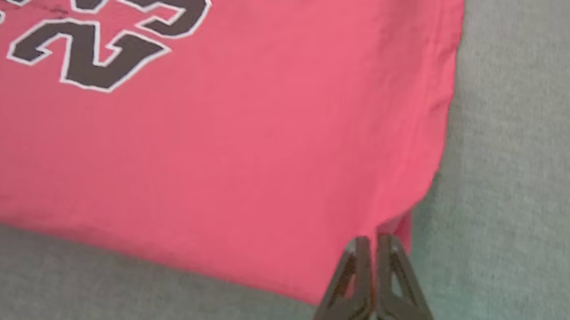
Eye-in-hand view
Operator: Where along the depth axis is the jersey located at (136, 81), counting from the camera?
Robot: Approx. 211 mm
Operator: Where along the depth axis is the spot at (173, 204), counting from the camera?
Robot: Approx. 172 mm
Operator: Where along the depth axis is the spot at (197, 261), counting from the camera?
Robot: Approx. 161 mm
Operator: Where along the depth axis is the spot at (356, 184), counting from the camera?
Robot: Approx. 164 mm
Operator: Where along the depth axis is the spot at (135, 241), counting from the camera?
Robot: Approx. 166 mm
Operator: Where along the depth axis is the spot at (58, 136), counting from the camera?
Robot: Approx. 197 mm
